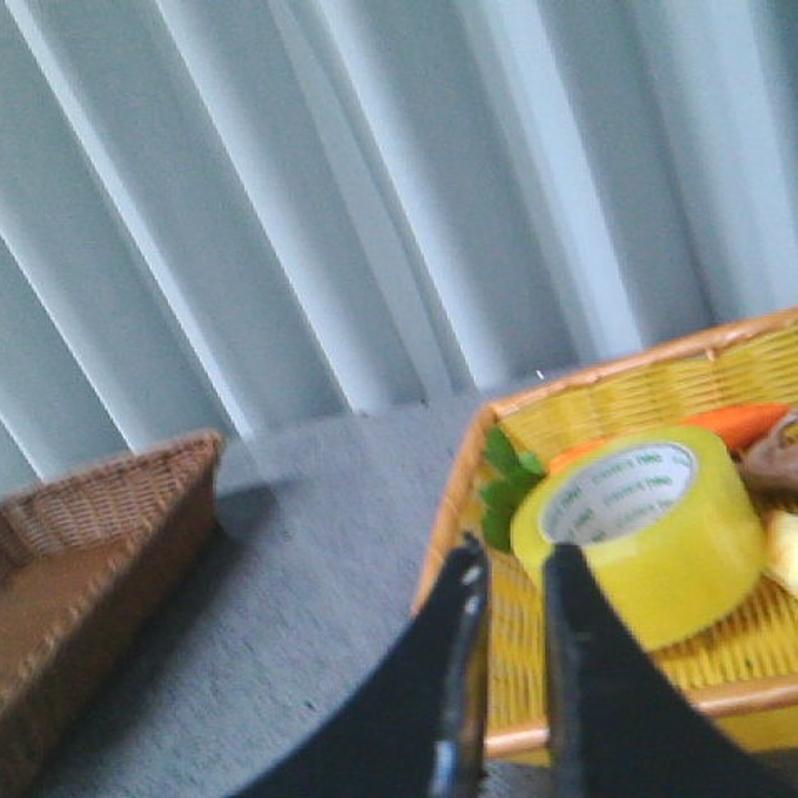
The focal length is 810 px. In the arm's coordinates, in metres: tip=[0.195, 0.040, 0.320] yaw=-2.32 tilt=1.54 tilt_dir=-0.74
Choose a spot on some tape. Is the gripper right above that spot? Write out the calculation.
Tape: pixel (684, 499)
Spot straight below the gripper: (508, 603)
Error right in the picture ≈ 0.037 m
Error up in the picture ≈ 0.212 m
Picture right, in the arm's axes = (cos(yaw), sin(yaw)) = (cos(-2.32), sin(-2.32)) = (-0.681, -0.732)
Picture up, in the arm's axes = (-sin(yaw), cos(yaw)) = (0.732, -0.681)
Move = error right * picture right + error up * picture up = 0.037 * (-0.681, -0.732) + 0.212 * (0.732, -0.681) = (0.130, -0.171) m
Target = tip + move = (0.195, 0.040) + (0.130, -0.171) = (0.325, -0.131) m
Length of the move = sqrt(0.130^2 + (-0.171)^2) = 0.215 m
Lined up (within 0.02 m)? 0.215 >= 0.02, so no
